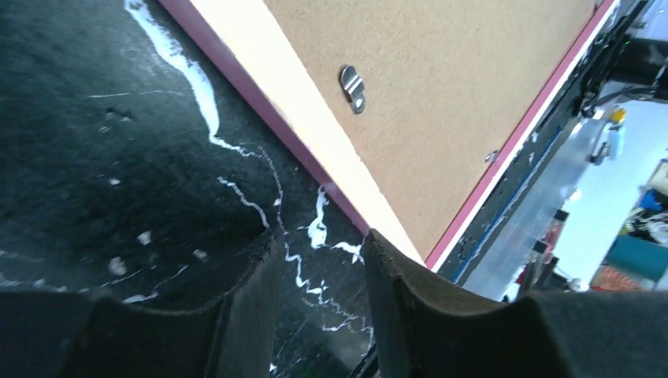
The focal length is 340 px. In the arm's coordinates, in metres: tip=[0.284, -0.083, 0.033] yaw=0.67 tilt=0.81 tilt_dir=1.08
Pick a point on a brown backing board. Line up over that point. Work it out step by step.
Brown backing board: pixel (455, 61)
Spot straight below the gripper: (298, 216)
Offset right in the picture: about 0.104 m
Offset up in the picture: about 0.055 m
Picture right, in the arm's axes = (cos(yaw), sin(yaw)) = (cos(0.67), sin(0.67)) = (0.784, 0.621)
Picture up, in the arm's axes = (-sin(yaw), cos(yaw)) = (-0.621, 0.784)
Move = offset right * picture right + offset up * picture up = 0.104 * (0.784, 0.621) + 0.055 * (-0.621, 0.784) = (0.047, 0.108) m
Goal = tip + move = (0.284, -0.083) + (0.047, 0.108) = (0.331, 0.025) m
Distance to move = sqrt(0.047^2 + 0.108^2) = 0.118 m
Lined up to begin with (within 0.02 m)? 0.118 >= 0.02, so no
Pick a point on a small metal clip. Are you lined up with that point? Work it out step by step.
Small metal clip: pixel (351, 79)
Spot straight below the gripper: (298, 216)
Offset right in the picture: about 0.021 m
Offset up in the picture: about 0.061 m
Picture right, in the arm's axes = (cos(yaw), sin(yaw)) = (cos(0.67), sin(0.67)) = (0.784, 0.621)
Picture up, in the arm's axes = (-sin(yaw), cos(yaw)) = (-0.621, 0.784)
Move = offset right * picture right + offset up * picture up = 0.021 * (0.784, 0.621) + 0.061 * (-0.621, 0.784) = (-0.021, 0.061) m
Goal = tip + move = (0.284, -0.083) + (-0.021, 0.061) = (0.263, -0.022) m
Distance to move = sqrt((-0.021)^2 + 0.061^2) = 0.065 m
Lined up (within 0.02 m)? 0.065 >= 0.02, so no
